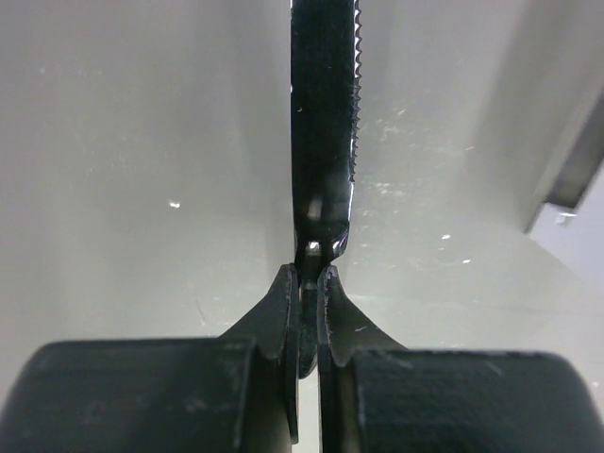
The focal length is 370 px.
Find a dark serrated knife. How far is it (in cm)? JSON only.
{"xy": [326, 38], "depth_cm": 9.7}
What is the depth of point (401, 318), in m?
0.205
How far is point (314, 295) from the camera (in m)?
0.114
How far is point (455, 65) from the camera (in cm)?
14.6
